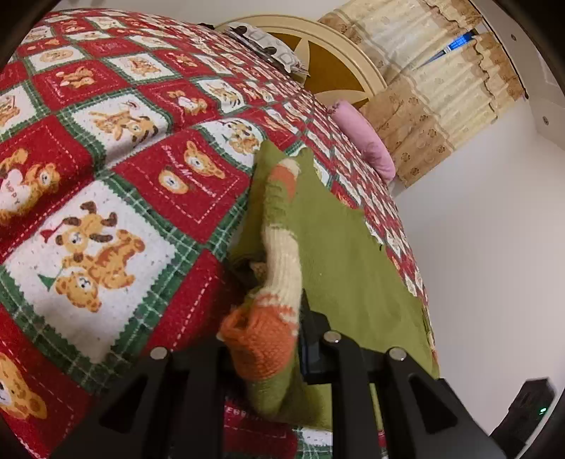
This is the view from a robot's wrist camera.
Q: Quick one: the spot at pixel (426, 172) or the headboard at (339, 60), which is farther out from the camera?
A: the spot at pixel (426, 172)
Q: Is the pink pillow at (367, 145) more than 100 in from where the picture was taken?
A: no
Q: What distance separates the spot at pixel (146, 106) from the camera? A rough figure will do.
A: 6 in
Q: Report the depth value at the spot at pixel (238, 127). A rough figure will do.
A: 9 in
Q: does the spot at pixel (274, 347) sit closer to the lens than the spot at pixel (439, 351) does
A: yes
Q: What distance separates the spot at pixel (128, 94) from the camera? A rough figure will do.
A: 5 in
